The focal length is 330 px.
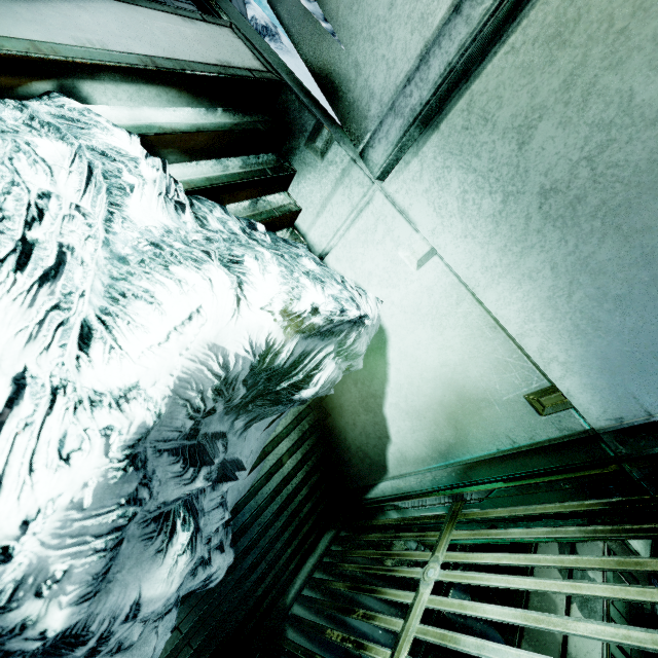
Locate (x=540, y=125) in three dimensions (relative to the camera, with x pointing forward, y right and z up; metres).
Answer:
(1.22, 0.79, 0.76)

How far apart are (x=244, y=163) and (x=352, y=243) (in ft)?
2.34

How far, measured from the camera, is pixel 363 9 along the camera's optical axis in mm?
1591

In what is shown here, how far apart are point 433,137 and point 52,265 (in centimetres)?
147

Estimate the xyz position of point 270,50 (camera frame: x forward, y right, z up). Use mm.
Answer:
(1823, -322, 1541)

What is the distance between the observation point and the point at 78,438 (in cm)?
52

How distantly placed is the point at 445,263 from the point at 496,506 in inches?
66.2

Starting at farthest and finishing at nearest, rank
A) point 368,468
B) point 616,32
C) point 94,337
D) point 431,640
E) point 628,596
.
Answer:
point 368,468
point 431,640
point 628,596
point 616,32
point 94,337

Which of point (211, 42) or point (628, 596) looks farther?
point (211, 42)

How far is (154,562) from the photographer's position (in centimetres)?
75

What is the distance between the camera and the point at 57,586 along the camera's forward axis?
497 mm

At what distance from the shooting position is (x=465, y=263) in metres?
1.61

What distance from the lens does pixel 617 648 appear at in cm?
446

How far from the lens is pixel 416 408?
87.3 inches

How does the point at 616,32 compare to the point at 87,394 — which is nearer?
the point at 87,394

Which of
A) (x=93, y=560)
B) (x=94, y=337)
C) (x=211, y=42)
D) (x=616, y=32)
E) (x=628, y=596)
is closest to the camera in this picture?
(x=93, y=560)

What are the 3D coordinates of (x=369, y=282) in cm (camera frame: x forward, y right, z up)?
(199, 25, 28)

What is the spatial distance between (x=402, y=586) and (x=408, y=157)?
3948mm

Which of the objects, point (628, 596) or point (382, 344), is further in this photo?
point (382, 344)

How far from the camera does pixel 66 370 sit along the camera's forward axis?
0.57m

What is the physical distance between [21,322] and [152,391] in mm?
239

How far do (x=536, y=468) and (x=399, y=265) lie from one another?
4.58ft

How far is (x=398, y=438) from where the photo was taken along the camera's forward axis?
246 centimetres
